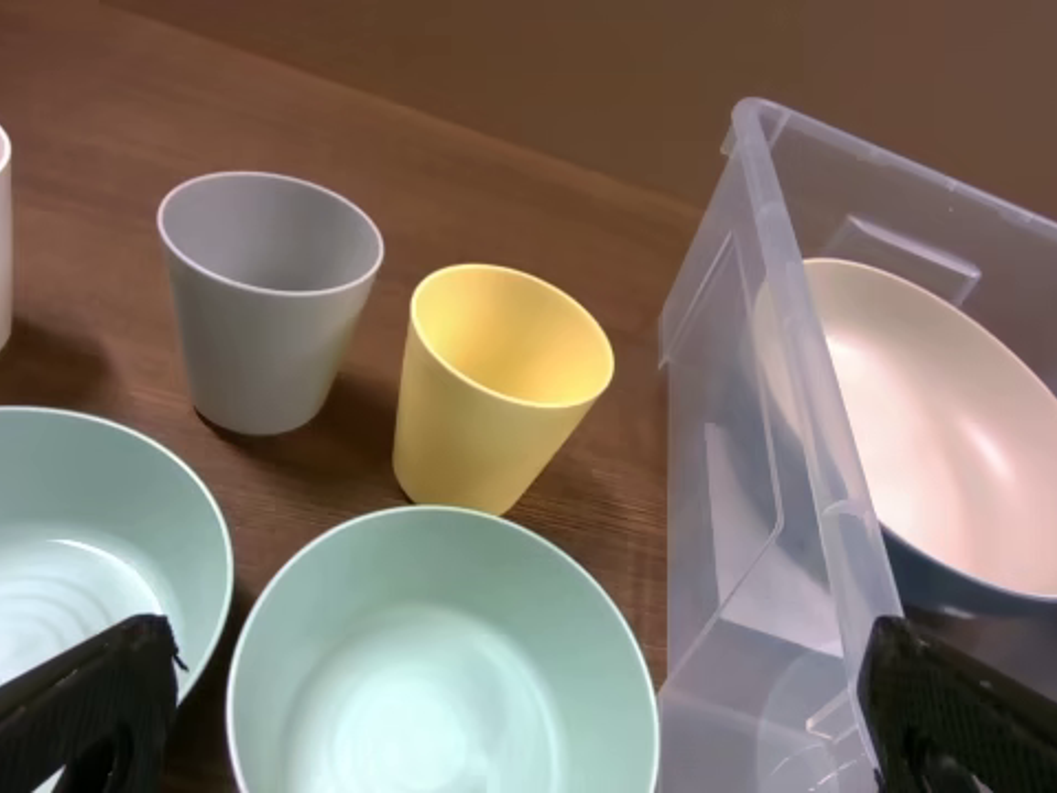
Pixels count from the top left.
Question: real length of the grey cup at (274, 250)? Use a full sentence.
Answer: The longest measurement of the grey cup at (274, 250) is around 99 mm.

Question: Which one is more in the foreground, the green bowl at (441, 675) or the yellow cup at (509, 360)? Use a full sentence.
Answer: Of the green bowl at (441, 675) and the yellow cup at (509, 360), the shallower in depth is the green bowl.

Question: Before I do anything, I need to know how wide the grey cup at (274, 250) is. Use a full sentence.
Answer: Edge to edge, the grey cup at (274, 250) spans 69 mm.

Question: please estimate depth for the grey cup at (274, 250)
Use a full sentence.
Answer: In camera coordinates, the grey cup at (274, 250) has a depth of 295 mm.

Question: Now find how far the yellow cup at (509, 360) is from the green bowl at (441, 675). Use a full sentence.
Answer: A string stretched from the green bowl at (441, 675) to the yellow cup at (509, 360) would measure 127 mm.

